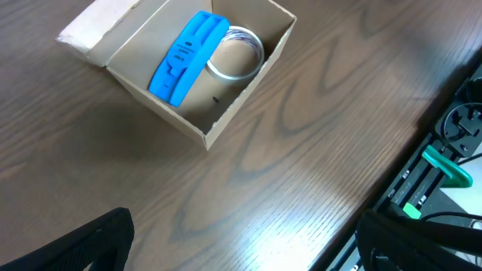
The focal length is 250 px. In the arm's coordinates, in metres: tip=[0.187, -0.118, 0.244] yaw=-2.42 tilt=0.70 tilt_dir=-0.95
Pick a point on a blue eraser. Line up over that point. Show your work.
Blue eraser: pixel (190, 53)
Going straight down, the gripper lands at: (225, 203)
Offset right in the image: about -0.054 m
Offset up in the image: about 0.199 m
Image right, in the arm's axes = (cos(yaw), sin(yaw)) = (cos(-2.42), sin(-2.42)) = (-0.751, -0.661)
Image up, in the arm's axes = (-sin(yaw), cos(yaw)) = (0.661, -0.751)
Move = offset right * image right + offset up * image up = -0.054 * (-0.751, -0.661) + 0.199 * (0.661, -0.751) = (0.172, -0.114) m
Goal = tip + move = (0.187, -0.118) + (0.172, -0.114) = (0.359, -0.232) m
Distance to move = sqrt(0.172^2 + (-0.114)^2) = 0.206 m
Already lined up (within 0.02 m)? 0.206 >= 0.02, so no
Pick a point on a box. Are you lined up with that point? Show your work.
Box: pixel (104, 32)
Going straight down, the gripper lands at: (225, 203)
Offset right in the image: about -0.191 m
Offset up in the image: about 0.249 m
Image right, in the arm's axes = (cos(yaw), sin(yaw)) = (cos(-2.42), sin(-2.42)) = (-0.751, -0.661)
Image up, in the arm's axes = (-sin(yaw), cos(yaw)) = (0.661, -0.751)
Move = offset right * image right + offset up * image up = -0.191 * (-0.751, -0.661) + 0.249 * (0.661, -0.751) = (0.308, -0.061) m
Goal = tip + move = (0.187, -0.118) + (0.308, -0.061) = (0.495, -0.179) m
Distance to move = sqrt(0.308^2 + (-0.061)^2) = 0.314 m
Lined up (within 0.02 m)? 0.314 >= 0.02, so no
